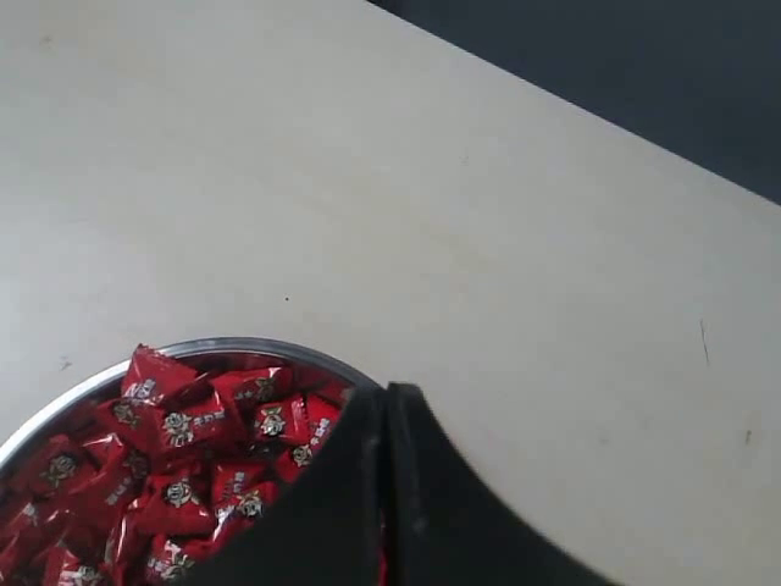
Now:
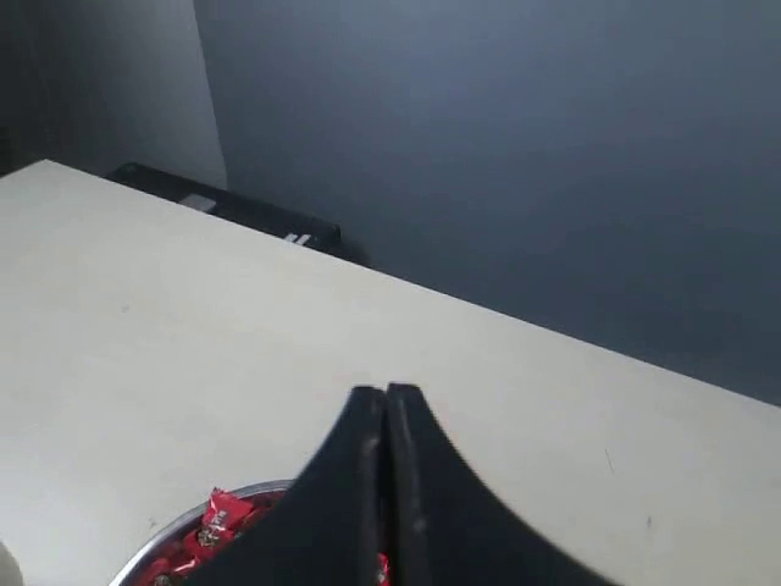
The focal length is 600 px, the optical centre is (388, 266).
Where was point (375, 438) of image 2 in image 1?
on the gripper
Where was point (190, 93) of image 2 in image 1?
out of view
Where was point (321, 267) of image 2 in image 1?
[329, 2]
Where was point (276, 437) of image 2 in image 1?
[245, 257]
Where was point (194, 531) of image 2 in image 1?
[109, 402]
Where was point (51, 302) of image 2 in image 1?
out of view
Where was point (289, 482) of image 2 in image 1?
[253, 340]
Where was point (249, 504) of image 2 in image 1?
[192, 370]
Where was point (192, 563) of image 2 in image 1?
[106, 439]
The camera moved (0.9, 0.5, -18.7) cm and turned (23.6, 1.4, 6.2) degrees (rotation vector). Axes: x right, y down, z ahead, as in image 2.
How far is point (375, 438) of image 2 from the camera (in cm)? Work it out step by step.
In image 1: it moves with the camera, so can't triangulate
Depth by eye ≈ 9.2 cm
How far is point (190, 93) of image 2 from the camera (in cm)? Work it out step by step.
In image 1: out of view, so can't triangulate
Depth by eye ≈ 127.8 cm
